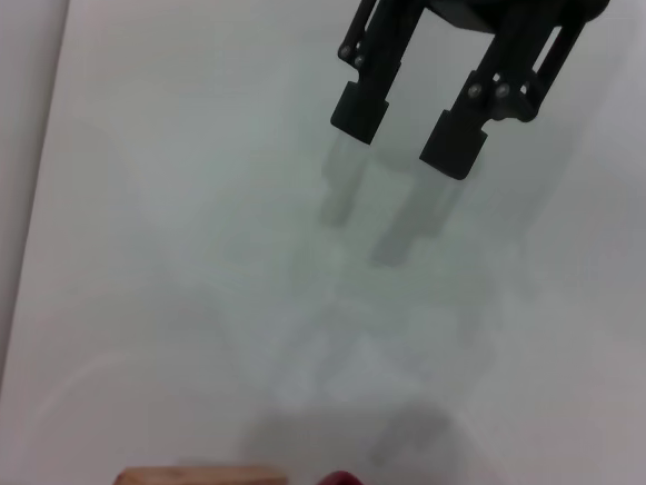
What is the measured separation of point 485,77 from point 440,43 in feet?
0.446

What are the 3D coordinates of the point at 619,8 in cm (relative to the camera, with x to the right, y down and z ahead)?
(14.7, -11.6, 34.1)

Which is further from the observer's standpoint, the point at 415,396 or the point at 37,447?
the point at 37,447

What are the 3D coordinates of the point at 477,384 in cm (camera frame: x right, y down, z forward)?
(7.0, 6.4, 30.8)

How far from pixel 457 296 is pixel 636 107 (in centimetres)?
12.2

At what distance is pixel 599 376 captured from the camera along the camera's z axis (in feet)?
0.965

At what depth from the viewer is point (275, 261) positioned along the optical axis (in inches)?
14.03

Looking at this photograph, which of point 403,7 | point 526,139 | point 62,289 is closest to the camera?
point 403,7

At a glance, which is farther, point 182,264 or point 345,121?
point 182,264

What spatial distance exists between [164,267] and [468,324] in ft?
0.554

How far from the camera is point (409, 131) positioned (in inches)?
13.98

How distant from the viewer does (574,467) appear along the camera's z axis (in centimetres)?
28.7

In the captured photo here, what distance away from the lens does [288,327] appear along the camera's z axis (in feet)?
1.126

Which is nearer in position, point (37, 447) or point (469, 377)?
point (469, 377)

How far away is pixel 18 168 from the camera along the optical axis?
16.87 inches

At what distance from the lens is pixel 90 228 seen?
39.9 cm

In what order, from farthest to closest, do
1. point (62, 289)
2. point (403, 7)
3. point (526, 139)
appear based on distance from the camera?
point (62, 289) > point (526, 139) > point (403, 7)

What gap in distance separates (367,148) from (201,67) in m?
0.122

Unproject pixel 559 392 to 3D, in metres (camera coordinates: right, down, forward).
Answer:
(0.102, 0.065, 0.297)

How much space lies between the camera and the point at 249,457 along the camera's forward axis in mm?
330

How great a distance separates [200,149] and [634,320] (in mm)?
242

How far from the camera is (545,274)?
31.3cm

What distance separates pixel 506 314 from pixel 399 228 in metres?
0.067
